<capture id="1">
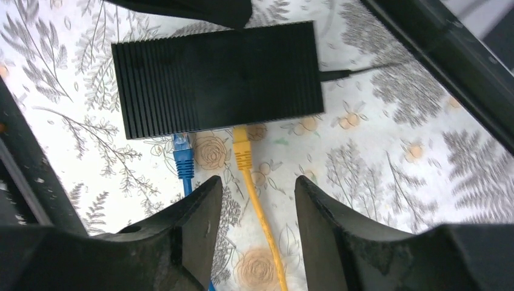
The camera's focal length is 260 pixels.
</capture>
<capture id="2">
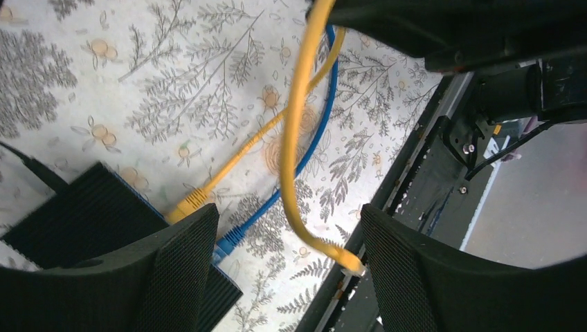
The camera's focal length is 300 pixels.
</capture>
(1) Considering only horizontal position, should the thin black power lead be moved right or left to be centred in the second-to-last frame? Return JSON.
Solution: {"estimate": "left"}
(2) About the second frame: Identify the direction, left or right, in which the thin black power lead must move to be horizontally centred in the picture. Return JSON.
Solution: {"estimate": "right"}
